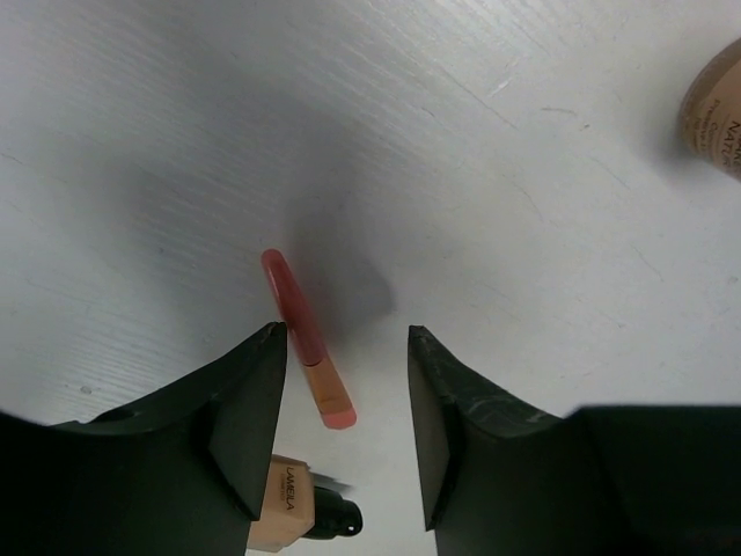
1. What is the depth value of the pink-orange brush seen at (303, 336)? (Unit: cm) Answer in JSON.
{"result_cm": 16}
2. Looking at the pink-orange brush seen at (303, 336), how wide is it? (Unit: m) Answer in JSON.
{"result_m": 0.01}
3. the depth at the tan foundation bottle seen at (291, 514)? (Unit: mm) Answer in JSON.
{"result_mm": 203}
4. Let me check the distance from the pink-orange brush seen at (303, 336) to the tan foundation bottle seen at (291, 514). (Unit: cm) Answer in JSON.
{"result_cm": 9}
